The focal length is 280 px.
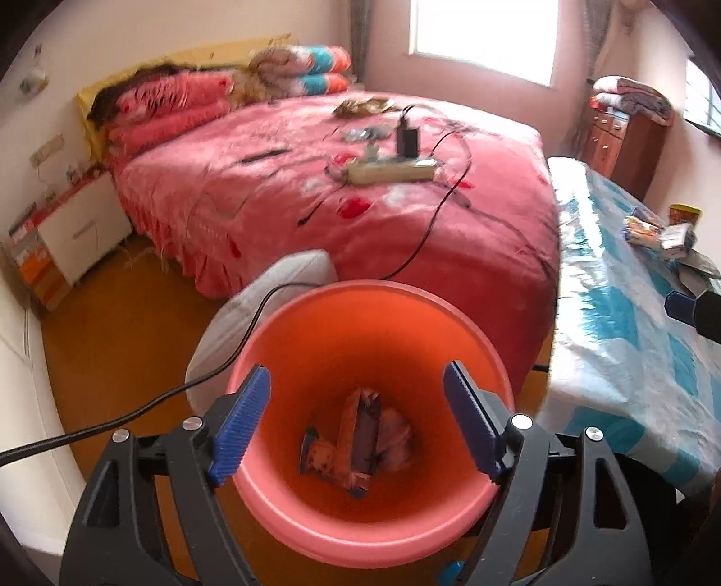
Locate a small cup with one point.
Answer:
(686, 215)

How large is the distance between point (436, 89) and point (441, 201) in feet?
8.63

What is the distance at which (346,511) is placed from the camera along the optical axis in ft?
0.81

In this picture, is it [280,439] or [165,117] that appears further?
[165,117]

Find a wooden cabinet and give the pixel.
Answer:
(627, 139)

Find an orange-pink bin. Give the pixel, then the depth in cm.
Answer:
(406, 310), 25.2 cm

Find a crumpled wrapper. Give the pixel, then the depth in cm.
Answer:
(361, 107), 90.5 cm

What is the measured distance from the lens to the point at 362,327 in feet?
0.91

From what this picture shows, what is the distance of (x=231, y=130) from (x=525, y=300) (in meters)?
1.19

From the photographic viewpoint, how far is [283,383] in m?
0.26

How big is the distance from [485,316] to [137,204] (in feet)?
4.03

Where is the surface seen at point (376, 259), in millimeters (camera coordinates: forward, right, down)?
(369, 26, -47)

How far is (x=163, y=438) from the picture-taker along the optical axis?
0.06 meters

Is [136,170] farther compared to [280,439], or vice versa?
[136,170]

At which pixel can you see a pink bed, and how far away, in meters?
(316, 189), 0.450 meters

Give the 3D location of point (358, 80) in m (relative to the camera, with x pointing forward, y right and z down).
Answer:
(2.319, 0.018, -2.284)

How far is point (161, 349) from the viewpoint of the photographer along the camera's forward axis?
74.1cm

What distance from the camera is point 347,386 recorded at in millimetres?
346

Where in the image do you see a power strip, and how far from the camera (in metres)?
(388, 168), 0.458 metres

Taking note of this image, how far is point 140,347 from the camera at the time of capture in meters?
0.74

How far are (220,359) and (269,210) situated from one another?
0.30 metres

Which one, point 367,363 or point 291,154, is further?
point 291,154

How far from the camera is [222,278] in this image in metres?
0.65
